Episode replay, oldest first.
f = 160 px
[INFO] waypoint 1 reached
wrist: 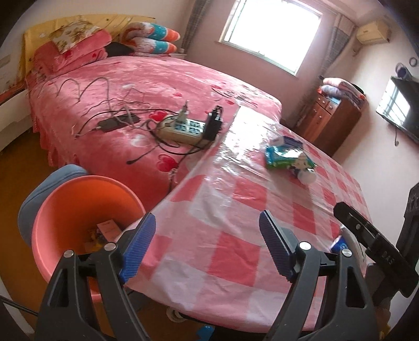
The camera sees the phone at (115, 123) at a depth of 0.415 m.
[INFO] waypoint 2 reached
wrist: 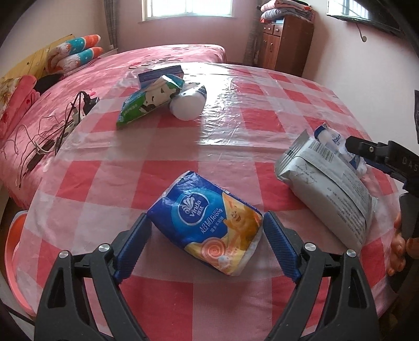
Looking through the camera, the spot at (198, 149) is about 0.170 m away.
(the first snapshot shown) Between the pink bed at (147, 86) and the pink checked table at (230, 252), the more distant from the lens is the pink bed.
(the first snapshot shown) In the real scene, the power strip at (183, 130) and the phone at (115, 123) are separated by 0.214 m, point to point.
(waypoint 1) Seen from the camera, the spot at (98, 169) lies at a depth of 0.333 m.
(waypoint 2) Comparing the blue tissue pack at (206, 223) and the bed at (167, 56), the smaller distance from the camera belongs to the blue tissue pack.
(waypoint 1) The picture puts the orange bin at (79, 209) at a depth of 0.243 m.
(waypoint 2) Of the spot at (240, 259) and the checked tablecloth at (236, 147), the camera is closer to the spot at (240, 259).
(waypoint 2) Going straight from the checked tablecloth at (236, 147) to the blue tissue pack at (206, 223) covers 0.099 m.
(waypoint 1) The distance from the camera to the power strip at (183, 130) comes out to 0.442 m.
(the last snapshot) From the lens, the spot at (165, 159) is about 0.160 m away.
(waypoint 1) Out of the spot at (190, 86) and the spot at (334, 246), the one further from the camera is the spot at (190, 86).
